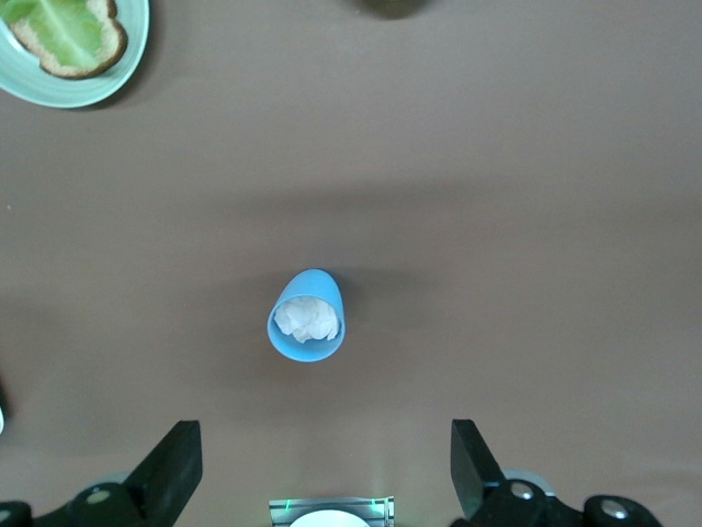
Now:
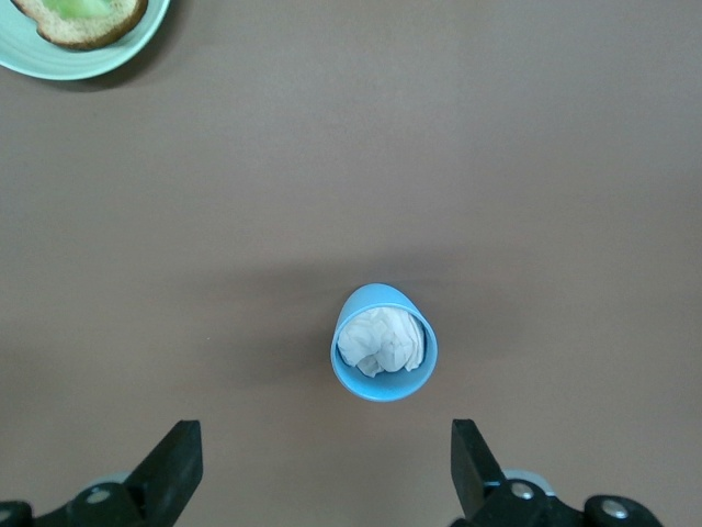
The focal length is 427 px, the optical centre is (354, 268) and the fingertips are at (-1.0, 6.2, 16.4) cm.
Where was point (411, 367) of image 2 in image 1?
[331, 337]
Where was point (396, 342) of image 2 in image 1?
[320, 318]
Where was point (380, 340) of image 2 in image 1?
[308, 316]
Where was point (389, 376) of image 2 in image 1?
[316, 341]
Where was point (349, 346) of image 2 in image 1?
[285, 320]
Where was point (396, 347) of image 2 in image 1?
[321, 322]
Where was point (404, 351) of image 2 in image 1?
[326, 325]
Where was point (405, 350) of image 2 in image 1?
[327, 325]
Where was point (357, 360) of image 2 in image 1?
[291, 330]
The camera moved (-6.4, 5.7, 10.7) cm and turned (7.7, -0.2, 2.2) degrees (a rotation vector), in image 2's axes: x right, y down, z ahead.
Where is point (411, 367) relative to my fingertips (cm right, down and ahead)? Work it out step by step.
Match in image 1: (331, 337)
Lens distortion: small
Corrected for the turn = (331, 337) rotated by (-7.7, 0.2, -2.2) degrees = (336, 398)
Disparity in x = 336 - 411 = -75 px
Pixels from centre = 336 - 354 = -18 px
Depth = (focal length × move right - pixels from centre × move ahead) / disparity = (427 × (-6.4) - (-18) × 10.7) / (-75) = (-2732.8 - (-192.6)) / (-75) = -2540.2 / (-75) = 33.9 cm
Right of the camera = (x - centre x) × depth / focal length = (411 - 354) × 33.9 / 427 = 4.5 cm
Down from the camera = (y - centre y) × depth / focal length = (367 - 268) × 33.9 / 427 = 7.9 cm
Offset = (right, down, depth) - fingertips = (4.5, 7.9, 33.9) - (-1.0, 6.2, 16.4) = (5.5, 1.7, 17.5) cm
Would closing now pinch that exact spot? no
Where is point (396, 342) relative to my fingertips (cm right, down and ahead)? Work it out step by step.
Match in image 1: (320, 318)
Lens distortion: small
Corrected for the turn = (320, 318) rotated by (-7.7, 0.2, -2.2) degrees = (324, 379)
Disparity in x = 324 - 396 = -72 px
Pixels from centre = 324 - 354 = -30 px
Depth = (focal length × move right - pixels from centre × move ahead) / disparity = (427 × (-6.4) - (-30) × 10.7) / (-72) = (-2732.8 - (-321)) / (-72) = -2411.8 / (-72) = 33.5 cm
Right of the camera = (x - centre x) × depth / focal length = (396 - 354) × 33.5 / 427 = 3.3 cm
Down from the camera = (y - centre y) × depth / focal length = (342 - 268) × 33.5 / 427 = 5.8 cm
Offset = (right, down, depth) - fingertips = (3.3, 5.8, 33.5) - (-1.0, 6.2, 16.4) = (4.3, -0.4, 17.1) cm
Would closing now pinch that exact spot? no
